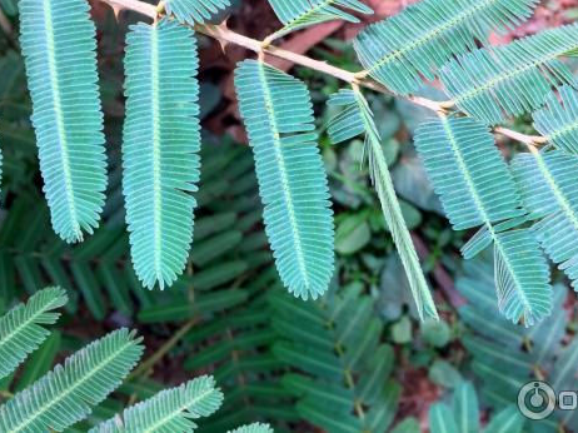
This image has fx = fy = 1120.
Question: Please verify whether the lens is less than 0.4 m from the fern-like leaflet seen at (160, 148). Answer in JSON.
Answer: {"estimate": true}

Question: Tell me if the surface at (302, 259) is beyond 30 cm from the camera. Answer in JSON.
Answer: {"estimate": false}

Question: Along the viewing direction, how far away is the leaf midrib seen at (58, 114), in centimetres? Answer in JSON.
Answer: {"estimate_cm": 20.3}

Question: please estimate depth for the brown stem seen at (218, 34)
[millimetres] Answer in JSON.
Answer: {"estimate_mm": 210}

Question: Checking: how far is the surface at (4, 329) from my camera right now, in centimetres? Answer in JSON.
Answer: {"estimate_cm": 22.8}

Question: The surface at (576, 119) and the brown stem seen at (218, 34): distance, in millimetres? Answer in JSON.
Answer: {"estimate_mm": 69}

